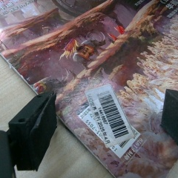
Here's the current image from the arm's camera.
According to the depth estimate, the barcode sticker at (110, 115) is ten centimetres from the camera.
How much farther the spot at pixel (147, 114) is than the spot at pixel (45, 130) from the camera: three centimetres.
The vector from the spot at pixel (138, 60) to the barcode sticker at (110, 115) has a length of five centimetres.
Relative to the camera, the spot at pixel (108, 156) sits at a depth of nine centimetres.
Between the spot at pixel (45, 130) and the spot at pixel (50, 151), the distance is three centimetres.
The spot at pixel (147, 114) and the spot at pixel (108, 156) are four centimetres apart.
